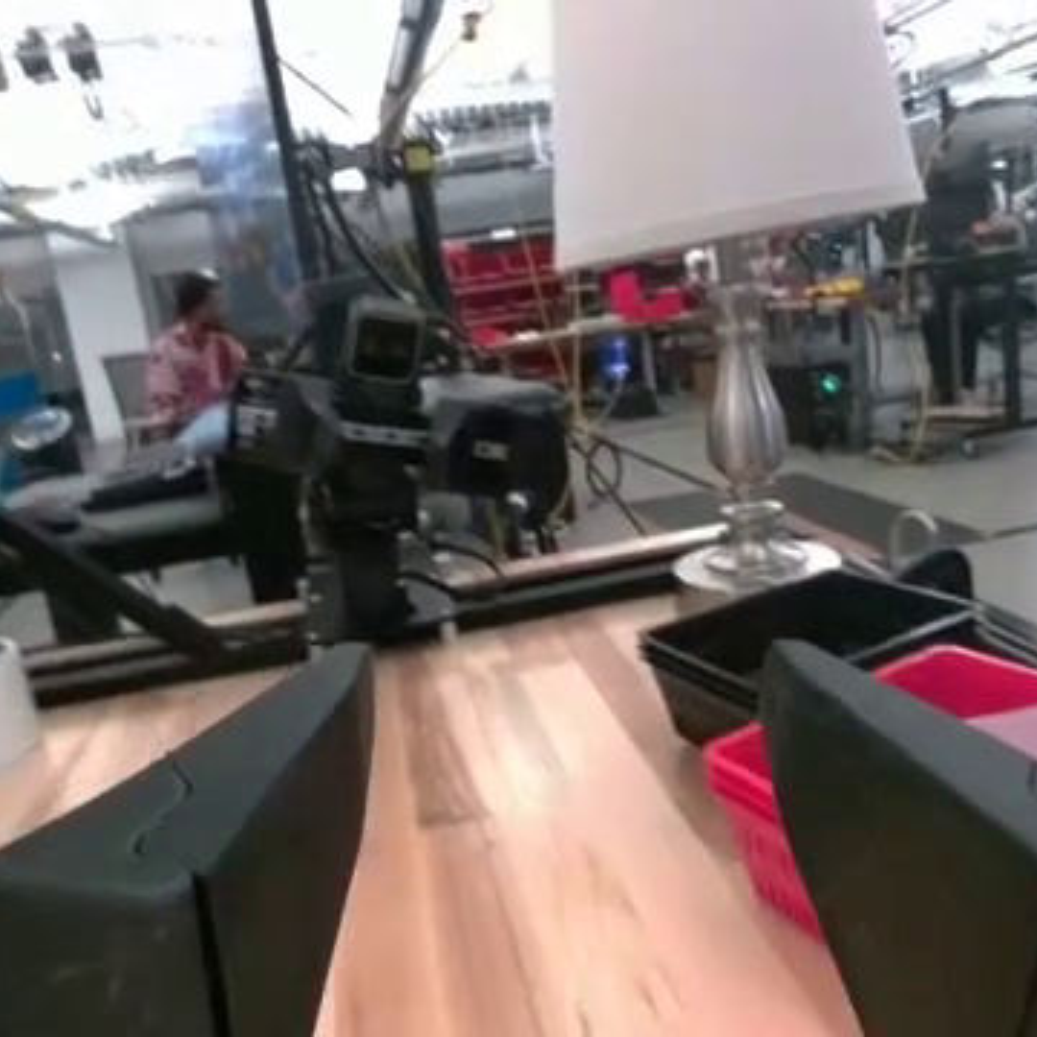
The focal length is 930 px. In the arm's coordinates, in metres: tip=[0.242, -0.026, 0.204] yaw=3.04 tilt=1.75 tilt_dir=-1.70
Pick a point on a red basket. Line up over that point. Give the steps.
Red basket: pixel (975, 687)
Going straight down, the gripper lands: below the image
Error right in the image ~ 0.201 m
Error up in the image ~ 0.307 m
Image right, in the arm's axes = (cos(yaw), sin(yaw)) = (cos(3.04), sin(3.04)) = (-0.995, 0.101)
Image up, in the arm's axes = (-sin(yaw), cos(yaw)) = (-0.101, -0.995)
Move = error right * image right + error up * image up = 0.201 * (-0.995, 0.101) + 0.307 * (-0.101, -0.995) = (-0.231, -0.285) m
New position = tip + move = (0.242, -0.026) + (-0.231, -0.285) = (0.011, -0.311) m
Length of the move = sqrt((-0.231)**2 + (-0.285)**2) = 0.367 m
Already lined up (within 0.02 m)? 0.367 >= 0.02, so no
